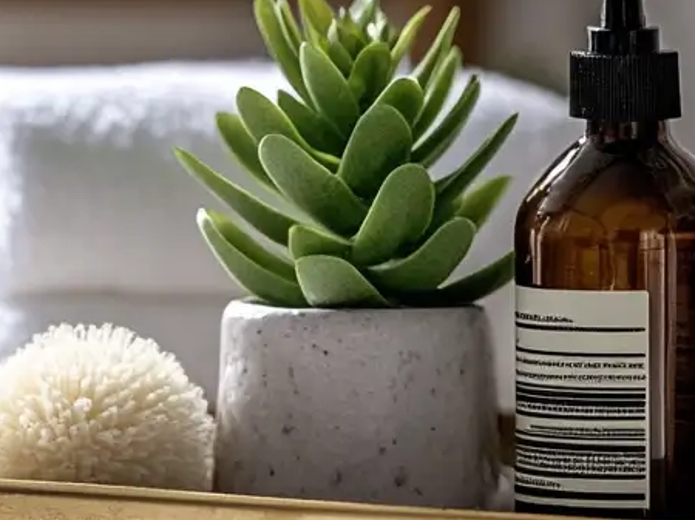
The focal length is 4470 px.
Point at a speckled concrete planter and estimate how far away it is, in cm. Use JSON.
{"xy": [359, 406], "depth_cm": 143.4}
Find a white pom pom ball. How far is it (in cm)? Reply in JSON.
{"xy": [87, 414], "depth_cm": 143.9}
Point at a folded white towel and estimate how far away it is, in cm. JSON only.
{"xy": [116, 175], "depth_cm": 160.9}
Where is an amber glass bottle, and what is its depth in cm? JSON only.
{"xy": [629, 286], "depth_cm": 139.4}
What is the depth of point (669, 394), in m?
1.40
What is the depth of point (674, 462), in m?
1.39
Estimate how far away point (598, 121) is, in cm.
141.9
